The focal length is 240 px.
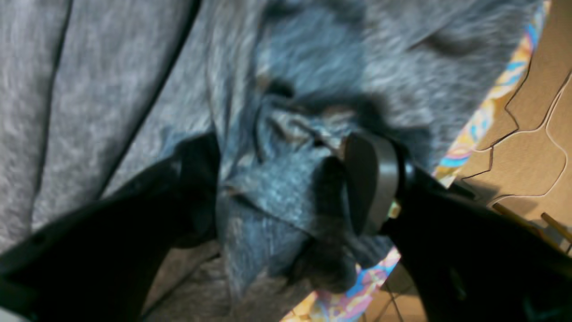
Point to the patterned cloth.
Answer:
(464, 147)

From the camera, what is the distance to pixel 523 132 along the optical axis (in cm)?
94.2

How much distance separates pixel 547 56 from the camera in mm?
832

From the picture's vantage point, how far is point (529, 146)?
0.969 metres

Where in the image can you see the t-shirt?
(277,197)
